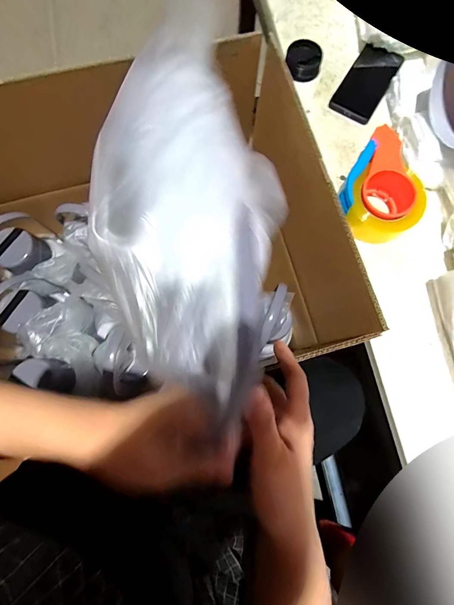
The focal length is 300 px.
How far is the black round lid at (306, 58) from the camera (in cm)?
56.5
